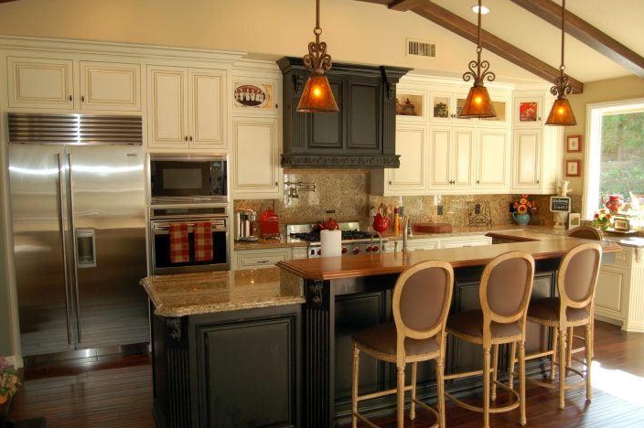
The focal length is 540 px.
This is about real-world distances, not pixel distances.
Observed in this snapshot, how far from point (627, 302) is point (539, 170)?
1845mm

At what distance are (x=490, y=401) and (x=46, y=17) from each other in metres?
4.34

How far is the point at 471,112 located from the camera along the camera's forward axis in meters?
3.26

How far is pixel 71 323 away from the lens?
14.5 feet

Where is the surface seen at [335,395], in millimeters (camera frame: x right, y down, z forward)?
(81, 1109, 3282)

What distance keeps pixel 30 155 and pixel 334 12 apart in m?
2.93

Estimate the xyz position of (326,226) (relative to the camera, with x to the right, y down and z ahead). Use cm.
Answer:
(4, 12, 541)

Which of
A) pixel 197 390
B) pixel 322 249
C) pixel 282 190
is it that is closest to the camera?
pixel 197 390

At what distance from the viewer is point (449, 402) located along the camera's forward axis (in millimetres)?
3619

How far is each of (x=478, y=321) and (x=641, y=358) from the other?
7.12 ft

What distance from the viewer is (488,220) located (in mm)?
6799

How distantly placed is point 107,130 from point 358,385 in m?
2.86

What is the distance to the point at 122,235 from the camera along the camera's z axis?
176 inches

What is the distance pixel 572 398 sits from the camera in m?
3.68

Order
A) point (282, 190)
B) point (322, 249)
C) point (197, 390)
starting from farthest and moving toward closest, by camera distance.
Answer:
point (282, 190)
point (322, 249)
point (197, 390)

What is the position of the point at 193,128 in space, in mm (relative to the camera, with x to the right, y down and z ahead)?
(-1123, -748, 4710)

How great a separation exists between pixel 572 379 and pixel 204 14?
4163 mm

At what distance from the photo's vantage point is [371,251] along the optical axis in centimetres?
533

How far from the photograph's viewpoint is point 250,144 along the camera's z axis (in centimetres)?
515

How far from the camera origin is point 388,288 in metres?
3.08

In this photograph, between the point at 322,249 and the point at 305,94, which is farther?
the point at 322,249

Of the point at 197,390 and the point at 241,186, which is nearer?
the point at 197,390
